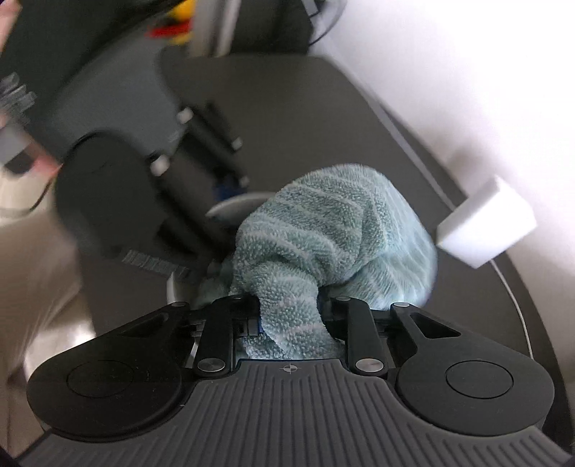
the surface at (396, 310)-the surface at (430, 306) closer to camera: surface at (396, 310)
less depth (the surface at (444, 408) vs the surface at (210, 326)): surface at (444, 408)
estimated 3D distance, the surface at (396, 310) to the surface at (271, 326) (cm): 4.6
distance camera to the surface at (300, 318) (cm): 9.5
